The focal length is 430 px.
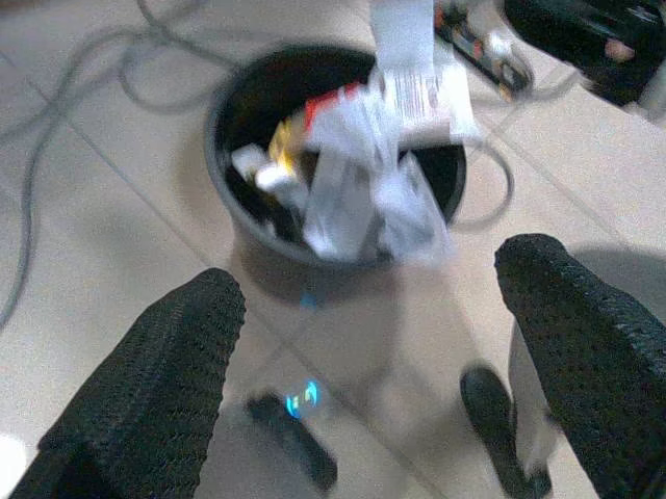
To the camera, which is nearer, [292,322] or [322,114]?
[322,114]

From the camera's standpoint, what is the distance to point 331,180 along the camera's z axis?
1.464 ft

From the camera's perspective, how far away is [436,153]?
0.429 meters

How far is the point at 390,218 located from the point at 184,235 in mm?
338

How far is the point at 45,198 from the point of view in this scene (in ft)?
1.849

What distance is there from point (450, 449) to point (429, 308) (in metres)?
0.190

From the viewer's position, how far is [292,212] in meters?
0.508

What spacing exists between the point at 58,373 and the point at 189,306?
0.531m

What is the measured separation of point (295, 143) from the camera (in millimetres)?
442

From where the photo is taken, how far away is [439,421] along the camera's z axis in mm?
566

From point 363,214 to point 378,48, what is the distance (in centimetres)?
16.7

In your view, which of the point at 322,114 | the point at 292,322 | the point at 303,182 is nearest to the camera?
the point at 322,114

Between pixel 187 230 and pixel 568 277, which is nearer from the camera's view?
pixel 568 277

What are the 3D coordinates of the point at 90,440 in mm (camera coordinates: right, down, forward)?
(-32, 25, 54)

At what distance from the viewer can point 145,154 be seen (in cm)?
61.6

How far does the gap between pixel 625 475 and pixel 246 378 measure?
1.681 ft

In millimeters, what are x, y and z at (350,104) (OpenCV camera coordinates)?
(10, -121, 357)

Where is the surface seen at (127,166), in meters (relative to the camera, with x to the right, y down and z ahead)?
(-0.303, -0.116, 0.604)

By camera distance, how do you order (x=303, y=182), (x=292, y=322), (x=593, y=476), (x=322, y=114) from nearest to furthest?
(x=593, y=476)
(x=322, y=114)
(x=303, y=182)
(x=292, y=322)

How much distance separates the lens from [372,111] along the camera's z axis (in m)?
0.365

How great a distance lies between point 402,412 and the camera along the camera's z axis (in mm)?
560

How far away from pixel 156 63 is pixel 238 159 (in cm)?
35.3

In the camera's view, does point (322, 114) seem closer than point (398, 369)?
Yes
